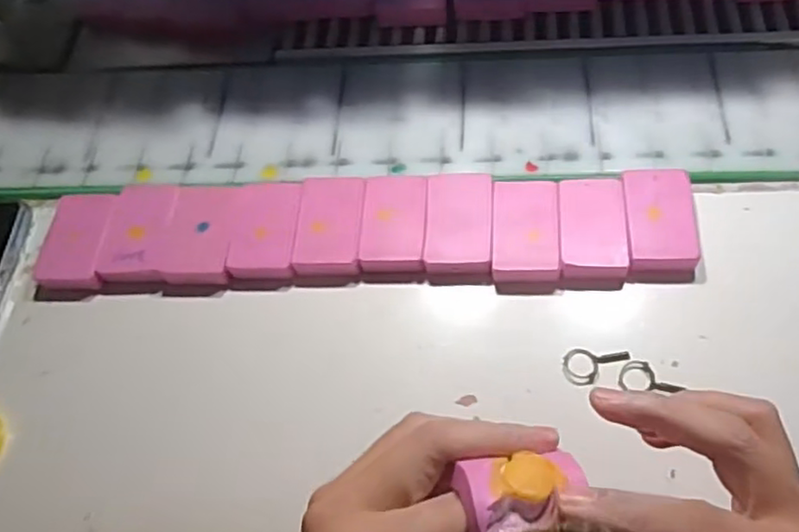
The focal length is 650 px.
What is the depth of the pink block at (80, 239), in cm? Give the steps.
Opposite edges: (82, 195), (63, 295)
Physical size ≈ 7.0 cm
Size in pixels = sqrt((82 - 63)^2 + (295 - 195)^2) = 102 px
Distance from the camera = focal length * physical size / size in pixels = 650 * 7.0 / 102 = 44.6 cm
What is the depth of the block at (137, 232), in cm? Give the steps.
Opposite edges: (146, 185), (126, 289)
Physical size ≈ 7.4 cm
Size in pixels = sqrt((146 - 126)^2 + (289 - 185)^2) = 106 px
Distance from the camera = focal length * physical size / size in pixels = 650 * 7.4 / 106 = 45.4 cm
